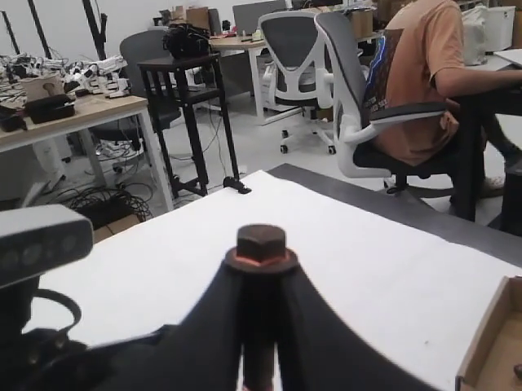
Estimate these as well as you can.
> Tell me the distance between the camera and the coppery hex-headed bolt at pixel 262,242. A rough figure will do. Spell it out.
Eleven centimetres.
> More than 3.2 centimetres wide: is that true of the coppery hex-headed bolt at pixel 262,242?
No.
